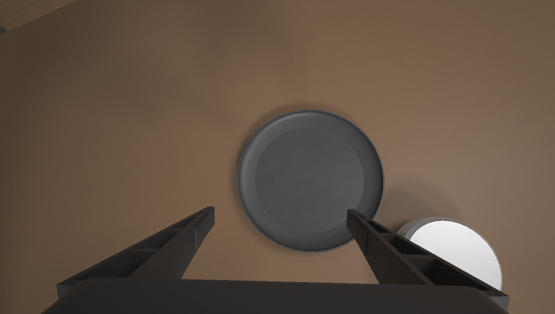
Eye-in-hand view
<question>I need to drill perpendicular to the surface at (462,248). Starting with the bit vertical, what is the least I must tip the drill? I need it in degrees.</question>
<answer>0°</answer>
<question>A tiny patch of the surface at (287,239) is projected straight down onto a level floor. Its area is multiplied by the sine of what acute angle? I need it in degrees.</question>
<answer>67°</answer>
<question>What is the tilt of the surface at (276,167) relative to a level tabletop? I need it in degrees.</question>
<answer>0°</answer>
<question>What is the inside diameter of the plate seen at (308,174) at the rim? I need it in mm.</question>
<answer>167 mm</answer>
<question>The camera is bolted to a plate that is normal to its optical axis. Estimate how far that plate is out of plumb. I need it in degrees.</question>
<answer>71°</answer>
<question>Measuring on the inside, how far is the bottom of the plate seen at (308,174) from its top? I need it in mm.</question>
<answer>10 mm</answer>
